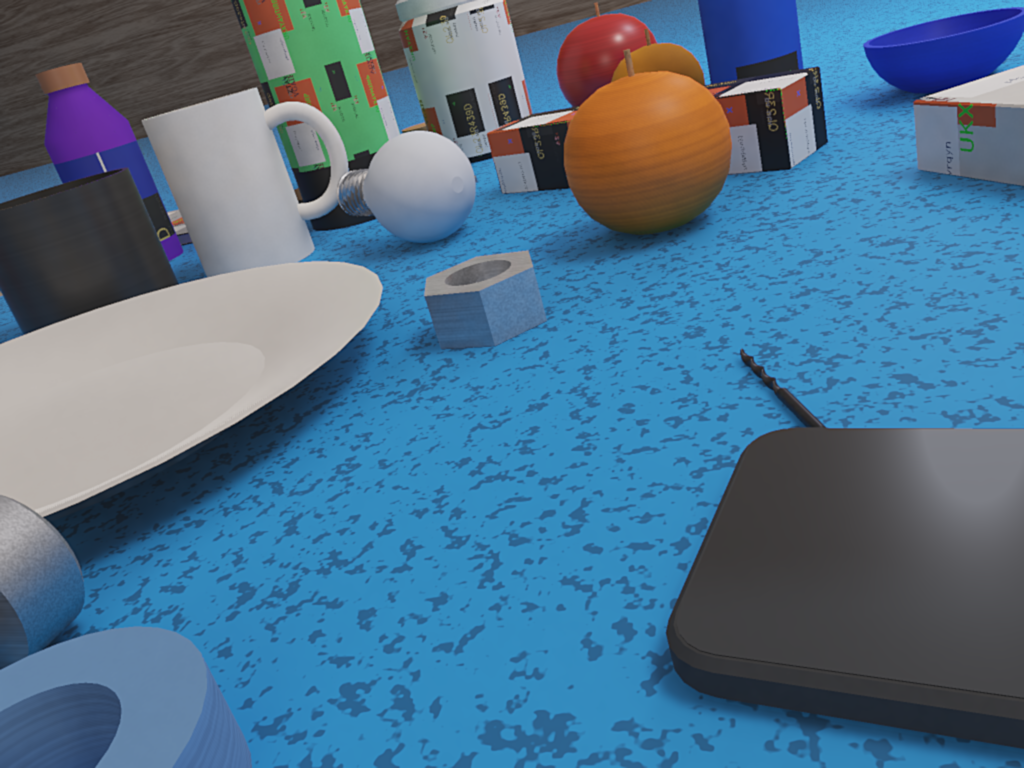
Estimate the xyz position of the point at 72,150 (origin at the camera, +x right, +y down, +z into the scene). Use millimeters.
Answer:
(-294, -156, 570)

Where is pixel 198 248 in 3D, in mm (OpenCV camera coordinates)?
(-181, -78, 490)

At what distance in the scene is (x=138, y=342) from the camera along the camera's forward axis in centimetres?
38.8

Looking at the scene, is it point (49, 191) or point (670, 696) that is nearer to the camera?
point (670, 696)

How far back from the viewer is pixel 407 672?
0.15 meters

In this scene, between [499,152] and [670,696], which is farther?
[499,152]

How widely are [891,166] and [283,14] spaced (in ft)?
1.15

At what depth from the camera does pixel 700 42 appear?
1.08m

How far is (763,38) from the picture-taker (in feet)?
1.55

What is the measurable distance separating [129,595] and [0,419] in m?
0.19

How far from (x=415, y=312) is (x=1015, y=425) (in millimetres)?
228

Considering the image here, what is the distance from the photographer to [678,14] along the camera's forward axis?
68.76 inches

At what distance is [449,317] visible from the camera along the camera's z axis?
290mm

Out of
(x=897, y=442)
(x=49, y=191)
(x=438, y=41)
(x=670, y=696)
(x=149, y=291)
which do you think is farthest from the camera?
(x=438, y=41)

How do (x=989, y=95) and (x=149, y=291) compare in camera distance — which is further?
(x=149, y=291)

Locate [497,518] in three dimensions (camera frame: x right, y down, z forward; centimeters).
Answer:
(-0.3, 3.0, 19.0)

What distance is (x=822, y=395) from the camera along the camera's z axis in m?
0.20

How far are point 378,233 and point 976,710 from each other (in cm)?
44.6

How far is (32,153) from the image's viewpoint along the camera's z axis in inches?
148.80

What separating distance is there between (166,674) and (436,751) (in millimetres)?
45

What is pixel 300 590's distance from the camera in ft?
0.60

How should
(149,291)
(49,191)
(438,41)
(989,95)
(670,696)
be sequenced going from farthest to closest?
(438,41), (49,191), (149,291), (989,95), (670,696)

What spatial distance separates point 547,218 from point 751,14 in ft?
0.55
